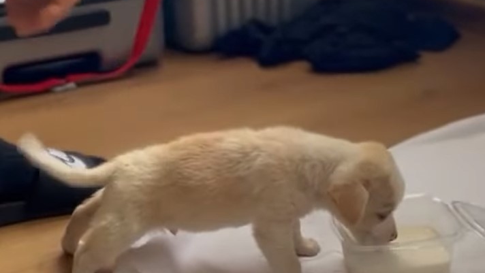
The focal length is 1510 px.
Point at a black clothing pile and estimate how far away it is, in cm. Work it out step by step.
Location: (344, 35)
Edges: (215, 47), (454, 28)
Span in the image = √((454 − 215)² + (47 − 28)²) = 240 px
Real span ≈ 53.3 cm
Depth = focal length × real span / span in the image = 1510 × 53.3 / 240 = 335.3 cm
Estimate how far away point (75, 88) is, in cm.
318.1
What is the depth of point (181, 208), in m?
2.348
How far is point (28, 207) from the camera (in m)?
2.593
